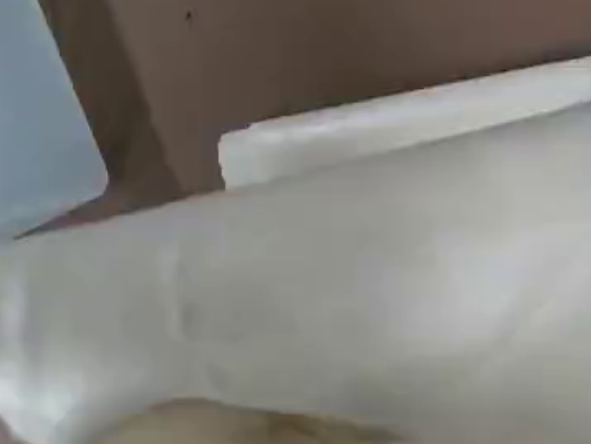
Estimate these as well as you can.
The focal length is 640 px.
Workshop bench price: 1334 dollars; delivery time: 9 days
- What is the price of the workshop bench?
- 1334 dollars
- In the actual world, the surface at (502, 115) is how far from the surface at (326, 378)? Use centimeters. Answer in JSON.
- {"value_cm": 14.4}
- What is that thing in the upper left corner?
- A pale bluish flat object with a rounded corner
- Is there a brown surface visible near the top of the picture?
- Yes, a brown surface shows along the top.
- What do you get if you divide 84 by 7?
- Dividing 84 by 7 gives 12.
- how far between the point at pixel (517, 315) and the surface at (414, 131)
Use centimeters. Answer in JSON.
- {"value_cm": 11.5}
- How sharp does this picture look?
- Rather soft and blurry
